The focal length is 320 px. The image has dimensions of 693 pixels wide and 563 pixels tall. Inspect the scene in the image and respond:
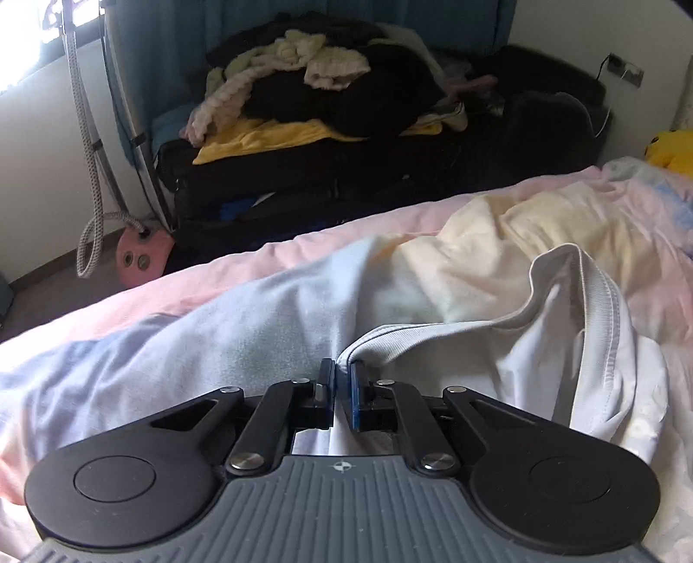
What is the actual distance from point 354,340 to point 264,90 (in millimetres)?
800

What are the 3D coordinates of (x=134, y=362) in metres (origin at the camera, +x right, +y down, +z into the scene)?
(-0.116, 0.040, 0.151)

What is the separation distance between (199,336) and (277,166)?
596mm

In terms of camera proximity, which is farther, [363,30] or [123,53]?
[363,30]

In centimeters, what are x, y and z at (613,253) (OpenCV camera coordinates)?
(26.9, -3.7, 23.9)

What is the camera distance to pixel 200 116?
0.672 m

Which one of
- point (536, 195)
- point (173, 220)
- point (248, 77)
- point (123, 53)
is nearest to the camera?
point (536, 195)

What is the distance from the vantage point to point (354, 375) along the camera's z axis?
0.393 feet

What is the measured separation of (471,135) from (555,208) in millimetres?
691

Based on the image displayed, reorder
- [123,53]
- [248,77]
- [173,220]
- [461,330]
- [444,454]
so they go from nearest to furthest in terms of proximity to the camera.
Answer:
1. [444,454]
2. [461,330]
3. [123,53]
4. [248,77]
5. [173,220]

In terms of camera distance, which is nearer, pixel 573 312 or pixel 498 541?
pixel 498 541

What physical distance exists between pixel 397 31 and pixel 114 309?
3.376 feet

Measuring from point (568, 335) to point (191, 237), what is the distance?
78.3 cm

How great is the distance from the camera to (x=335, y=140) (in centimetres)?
69.5

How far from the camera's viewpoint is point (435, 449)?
0.208 feet

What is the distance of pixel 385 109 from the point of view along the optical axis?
0.699 m

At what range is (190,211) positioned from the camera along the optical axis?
2.199 ft

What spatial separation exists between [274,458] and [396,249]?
0.186 m

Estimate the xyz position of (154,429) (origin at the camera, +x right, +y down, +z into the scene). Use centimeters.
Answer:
(-4.6, 3.4, 6.5)

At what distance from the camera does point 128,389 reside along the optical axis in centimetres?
14.1

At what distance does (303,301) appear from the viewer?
0.183 metres

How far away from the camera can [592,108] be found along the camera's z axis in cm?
72.6

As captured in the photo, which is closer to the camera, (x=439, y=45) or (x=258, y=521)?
(x=258, y=521)
